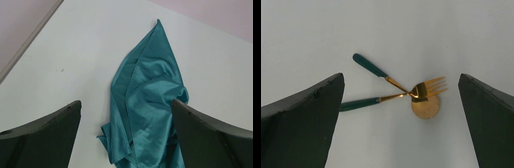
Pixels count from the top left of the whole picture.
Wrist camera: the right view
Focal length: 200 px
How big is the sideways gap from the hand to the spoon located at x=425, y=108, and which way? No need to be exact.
right: 3 cm

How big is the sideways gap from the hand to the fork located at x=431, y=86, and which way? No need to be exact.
right: 4 cm

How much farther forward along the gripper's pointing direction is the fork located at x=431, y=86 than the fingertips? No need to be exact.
about 7 cm

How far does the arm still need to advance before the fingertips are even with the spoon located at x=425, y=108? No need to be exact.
about 4 cm

